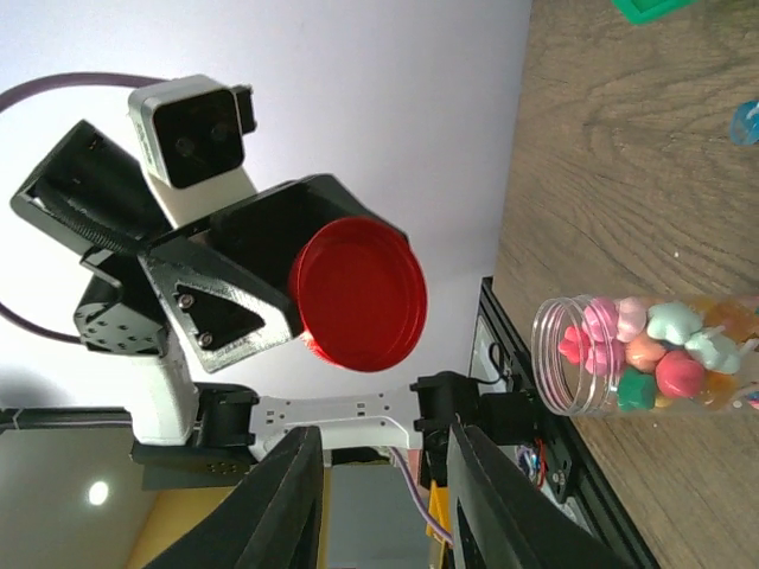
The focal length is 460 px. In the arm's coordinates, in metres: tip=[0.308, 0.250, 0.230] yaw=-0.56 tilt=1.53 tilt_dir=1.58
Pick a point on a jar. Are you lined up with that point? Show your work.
Jar: pixel (633, 355)
Going straight down, the gripper lands: right of the image
Offset right in the image ≈ -0.103 m
Offset up in the image ≈ 0.071 m
Image right, in the arm's axes = (cos(yaw), sin(yaw)) = (cos(-0.56), sin(-0.56)) = (0.847, -0.531)
Image up, in the arm's axes = (-sin(yaw), cos(yaw)) = (0.531, 0.847)
Move = offset right * image right + offset up * image up = -0.103 * (0.847, -0.531) + 0.071 * (0.531, 0.847) = (-0.050, 0.115) m
New position = tip + move = (0.308, 0.250) + (-0.050, 0.115) = (0.258, 0.365) m
Distance to move = sqrt((-0.050)^2 + 0.115^2) = 0.125 m
Lined up (within 0.02 m)? 0.125 >= 0.02, so no
